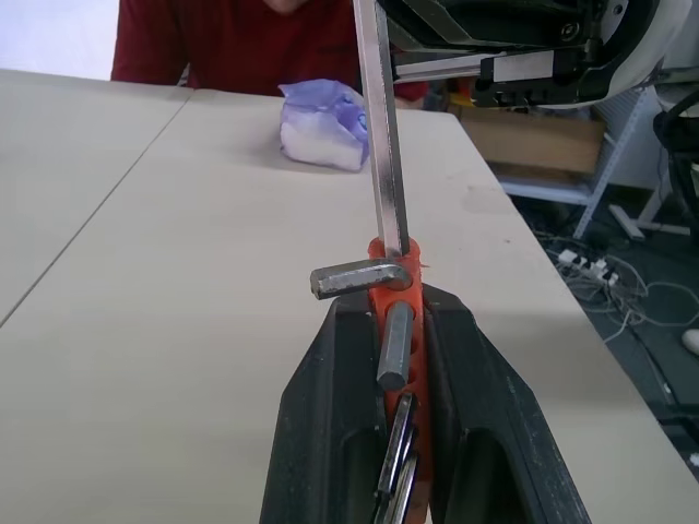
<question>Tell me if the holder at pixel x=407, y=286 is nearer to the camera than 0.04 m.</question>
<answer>no</answer>
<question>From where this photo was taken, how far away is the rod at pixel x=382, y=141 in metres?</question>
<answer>0.077 m</answer>
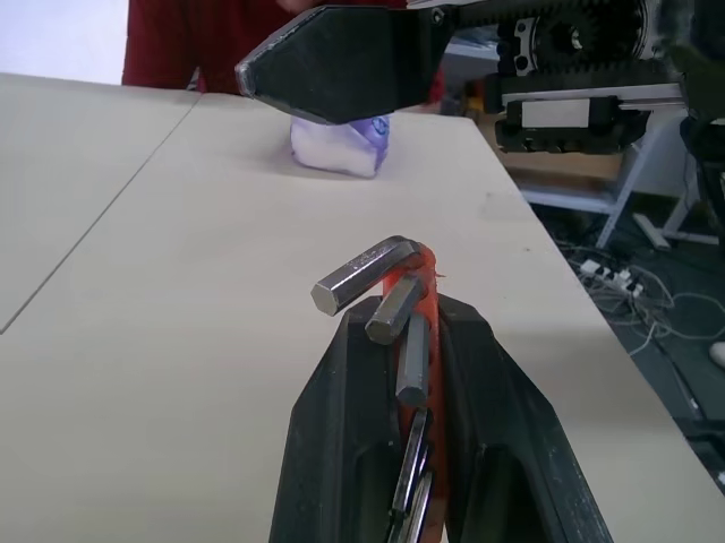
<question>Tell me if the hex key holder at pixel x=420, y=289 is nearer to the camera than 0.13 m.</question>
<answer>yes</answer>
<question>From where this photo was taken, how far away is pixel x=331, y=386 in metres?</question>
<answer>0.066 m</answer>
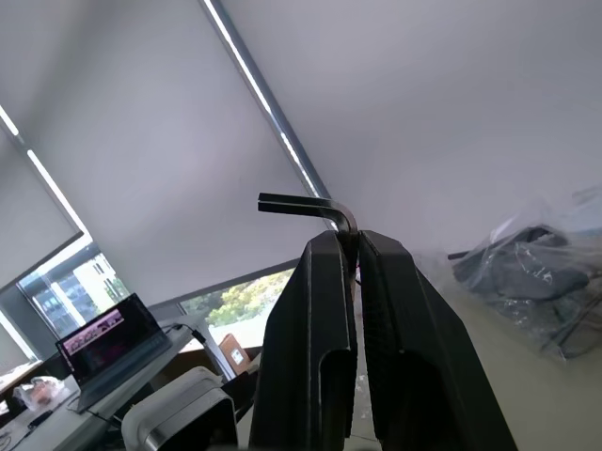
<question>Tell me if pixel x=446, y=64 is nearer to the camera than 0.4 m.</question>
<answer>no</answer>
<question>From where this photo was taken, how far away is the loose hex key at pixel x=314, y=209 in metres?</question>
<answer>0.102 m</answer>
